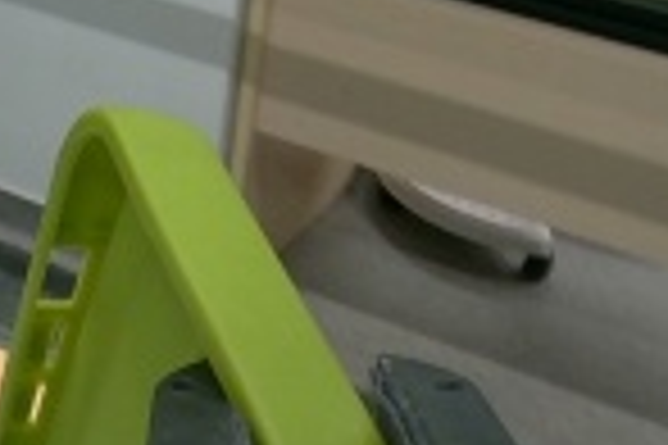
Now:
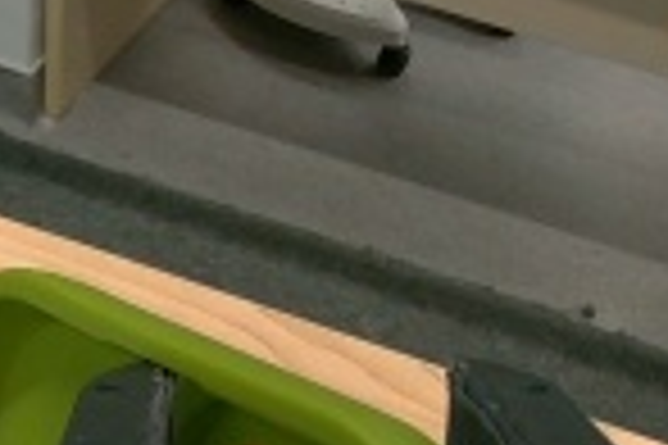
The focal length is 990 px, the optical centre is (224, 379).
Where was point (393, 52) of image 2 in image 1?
[537, 260]
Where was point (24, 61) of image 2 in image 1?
hidden
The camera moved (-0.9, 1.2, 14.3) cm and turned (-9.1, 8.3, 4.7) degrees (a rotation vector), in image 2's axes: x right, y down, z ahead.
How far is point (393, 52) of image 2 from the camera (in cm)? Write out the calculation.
In image 1: (537, 260)
Lens distortion: small
Without the rotation = (537, 260) rotated by (9.1, -8.3, -4.7) degrees = (376, 83)
Disparity in y = 83 - 52 = 31 px
Pixels from centre = 83 - 379 = -296 px
Depth = (focal length * move down - pixels from centre * move ahead) / disparity = (990 * 1.2 - (-296) * 14.3) / 31 = (1188 - (-4232.8)) / 31 = 5420.8 / 31 = 174.9 cm
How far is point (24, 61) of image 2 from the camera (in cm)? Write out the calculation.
In image 1: hidden, so can't triangulate
Estimated depth ~ 143.5 cm
